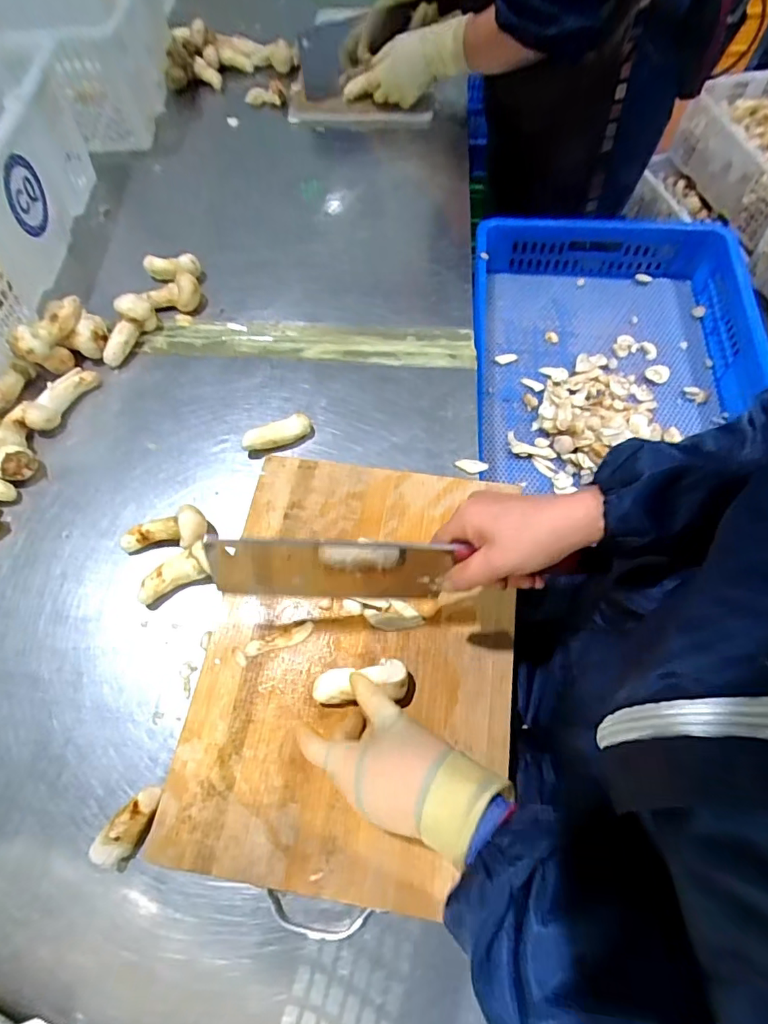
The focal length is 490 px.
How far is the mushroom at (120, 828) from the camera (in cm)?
40.5
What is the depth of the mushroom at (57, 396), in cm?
58.9
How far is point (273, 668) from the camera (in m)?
0.447
